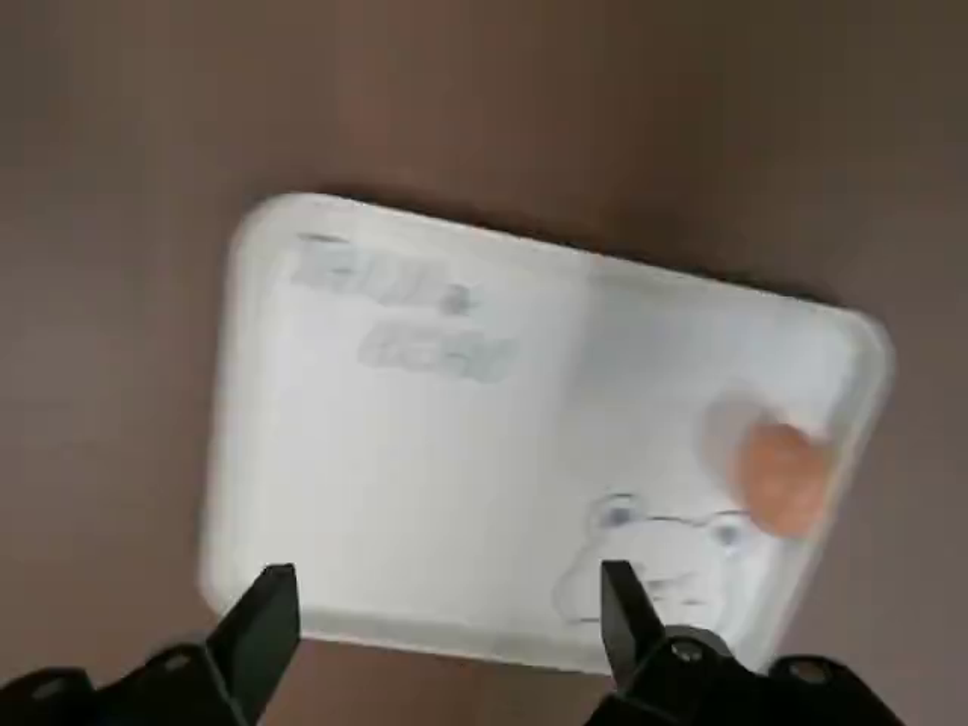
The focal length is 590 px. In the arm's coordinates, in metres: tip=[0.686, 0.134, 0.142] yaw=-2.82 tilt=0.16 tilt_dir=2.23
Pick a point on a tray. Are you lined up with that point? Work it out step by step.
Tray: pixel (456, 439)
Going straight down, the gripper lands at: (454, 405)
Error right in the picture ~ 0.001 m
Error up in the picture ~ -0.017 m
Picture right, in the arm's axes = (cos(yaw), sin(yaw)) = (cos(-2.82), sin(-2.82)) = (-0.949, -0.316)
Picture up, in the arm's axes = (-sin(yaw), cos(yaw)) = (0.316, -0.949)
Move = error right * picture right + error up * picture up = 0.001 * (-0.949, -0.316) + (-0.017) * (0.316, -0.949) = (-0.006, 0.016) m
Goal = tip + move = (0.686, 0.134) + (-0.006, 0.016) = (0.680, 0.150) m
Length of the move = sqrt((-0.006)**2 + 0.016**2) = 0.017 m
Lined up (within 0.02 m)? 0.017 < 0.02, so yes
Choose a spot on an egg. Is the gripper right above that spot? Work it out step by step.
Egg: pixel (779, 474)
Going straight down, the gripper lands at: (454, 405)
Error right in the picture ~ 0.153 m
Error up in the picture ~ -0.030 m
Picture right, in the arm's axes = (cos(yaw), sin(yaw)) = (cos(-2.82), sin(-2.82)) = (-0.949, -0.316)
Picture up, in the arm's axes = (-sin(yaw), cos(yaw)) = (0.316, -0.949)
Move = error right * picture right + error up * picture up = 0.153 * (-0.949, -0.316) + (-0.030) * (0.316, -0.949) = (-0.155, -0.020) m
Goal = tip + move = (0.686, 0.134) + (-0.155, -0.020) = (0.531, 0.114) m
Length of the move = sqrt((-0.155)**2 + (-0.020)**2) = 0.156 m
Lined up (within 0.02 m)? 0.156 >= 0.02, so no
